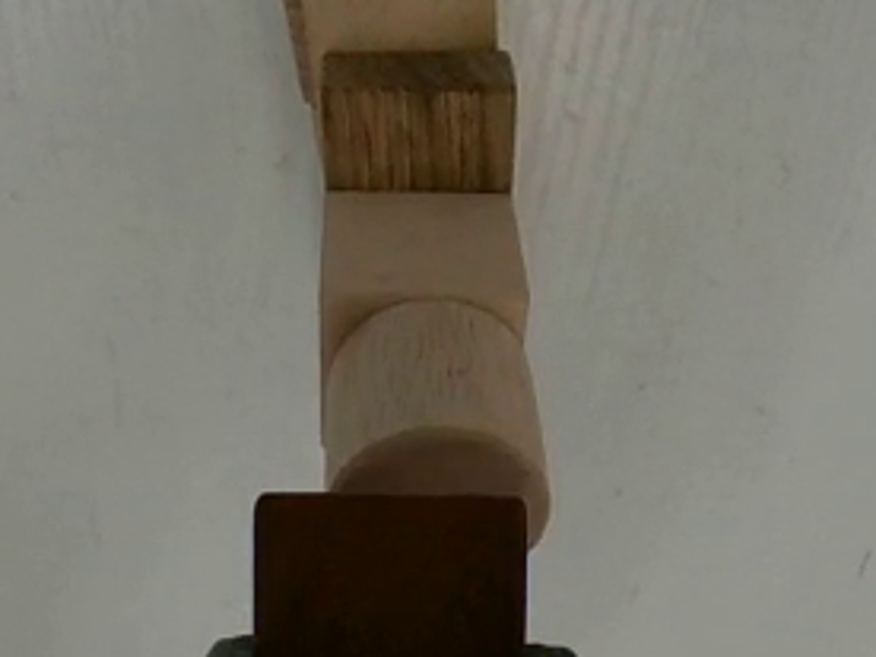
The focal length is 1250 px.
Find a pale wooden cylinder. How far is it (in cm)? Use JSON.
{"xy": [442, 407], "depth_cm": 15.6}
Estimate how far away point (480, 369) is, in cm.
16.3
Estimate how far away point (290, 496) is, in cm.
13.5
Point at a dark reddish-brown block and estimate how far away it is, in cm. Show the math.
Location: (391, 623)
Opposite edges: (255, 626), (522, 626)
Size in pixels = 522 - 255 = 267 px
True size ≈ 2.9 cm
Depth = focal length × true size / size in pixels = 1250 × 2.9 / 267 = 13.6 cm
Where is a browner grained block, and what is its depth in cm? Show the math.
Location: (417, 119)
Opposite edges: (322, 122), (512, 122)
Size in pixels = 512 - 322 = 190 px
True size ≈ 2.9 cm
Depth = focal length × true size / size in pixels = 1250 × 2.9 / 190 = 19.1 cm
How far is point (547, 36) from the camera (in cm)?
23.9
